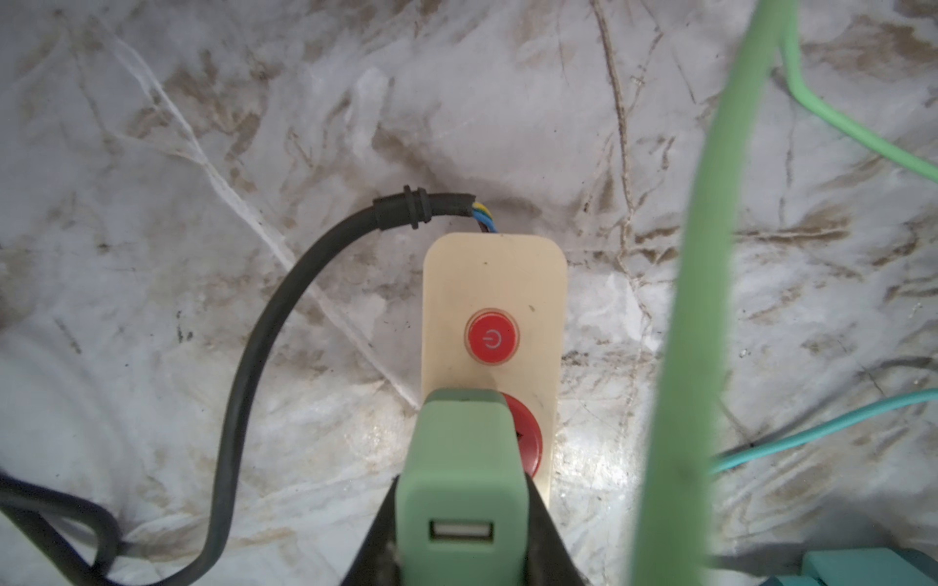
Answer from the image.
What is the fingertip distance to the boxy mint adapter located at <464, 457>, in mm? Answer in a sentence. The boxy mint adapter located at <464, 457> lies roughly 31 millimetres from the fingertips.
